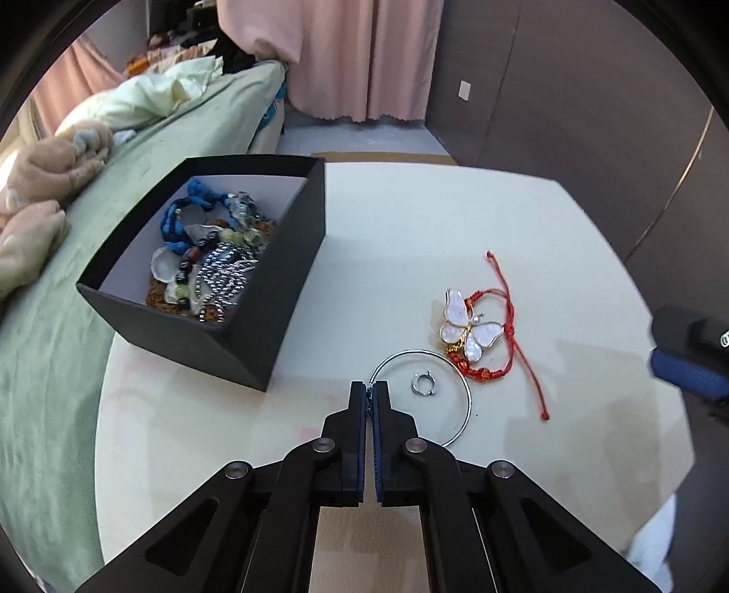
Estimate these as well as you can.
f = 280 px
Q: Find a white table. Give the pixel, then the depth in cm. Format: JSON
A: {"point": [410, 219], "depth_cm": 19.7}
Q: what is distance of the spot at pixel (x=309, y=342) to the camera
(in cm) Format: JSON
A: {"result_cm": 14.1}
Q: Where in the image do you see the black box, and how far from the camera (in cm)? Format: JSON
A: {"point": [255, 315], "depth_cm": 9.8}
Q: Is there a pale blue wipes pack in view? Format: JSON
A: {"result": false}
